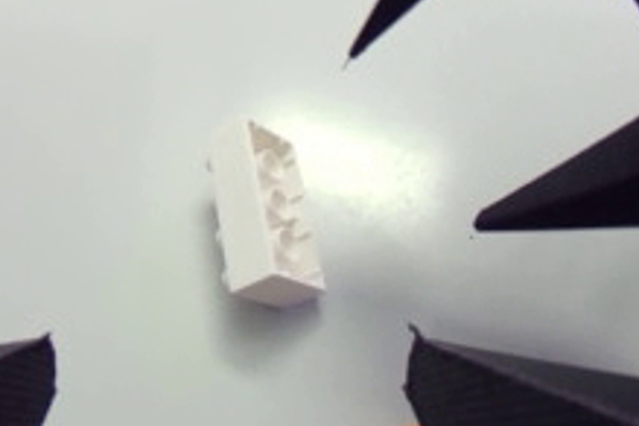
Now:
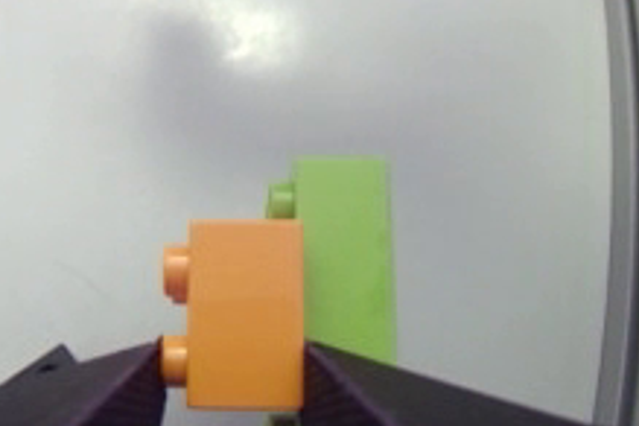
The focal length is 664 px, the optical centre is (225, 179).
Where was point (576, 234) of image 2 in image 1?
out of view
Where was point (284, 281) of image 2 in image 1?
out of view
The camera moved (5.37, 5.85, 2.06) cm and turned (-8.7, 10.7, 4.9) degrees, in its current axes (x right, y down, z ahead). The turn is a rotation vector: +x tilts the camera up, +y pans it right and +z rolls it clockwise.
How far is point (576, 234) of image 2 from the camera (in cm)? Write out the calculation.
Same point in image 1: out of view, so can't triangulate
Estimated depth ≈ 21.4 cm
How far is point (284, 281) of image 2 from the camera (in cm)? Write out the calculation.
Same point in image 1: out of view, so can't triangulate
Estimated depth ≈ 12.3 cm
